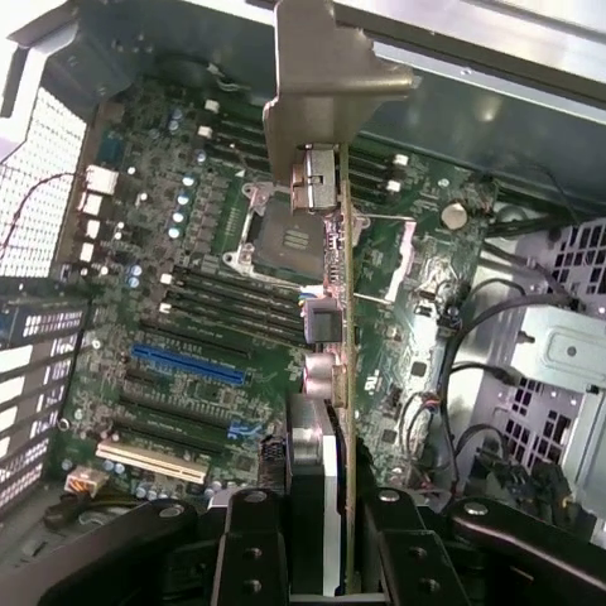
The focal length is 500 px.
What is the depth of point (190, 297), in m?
0.388
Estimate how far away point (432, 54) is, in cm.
23.8
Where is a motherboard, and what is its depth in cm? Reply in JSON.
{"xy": [201, 272], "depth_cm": 38.7}
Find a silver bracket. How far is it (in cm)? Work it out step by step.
Pixel: (566, 350)
Edge pixels: (572, 391), (593, 318)
Span in the image = sqrt((593 - 572)**2 + (391 - 318)**2) = 76 px
Physical span ~ 4.8 cm
Depth = focal length * physical span / span in the image = 500 * 4.8 / 76 = 31.6 cm
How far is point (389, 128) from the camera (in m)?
0.359
